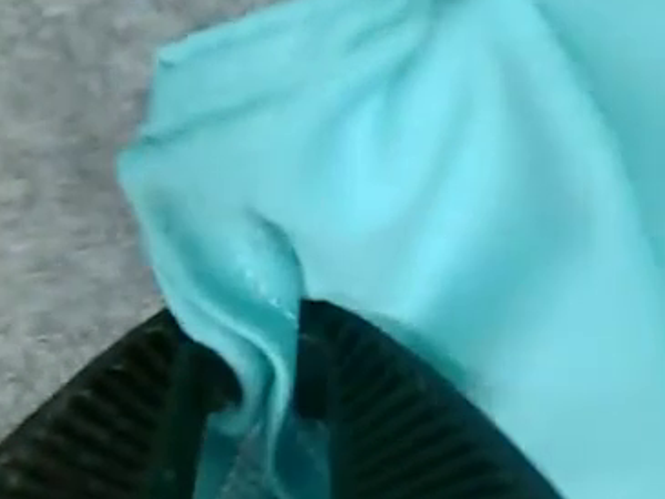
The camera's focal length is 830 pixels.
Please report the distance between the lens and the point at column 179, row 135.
94 mm
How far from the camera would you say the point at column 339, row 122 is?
92 mm
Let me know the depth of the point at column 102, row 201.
104 mm
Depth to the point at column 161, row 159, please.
96 mm
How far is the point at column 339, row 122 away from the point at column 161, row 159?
21 mm
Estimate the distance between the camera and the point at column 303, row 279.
105 mm
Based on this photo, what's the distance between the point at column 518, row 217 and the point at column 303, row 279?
27 mm
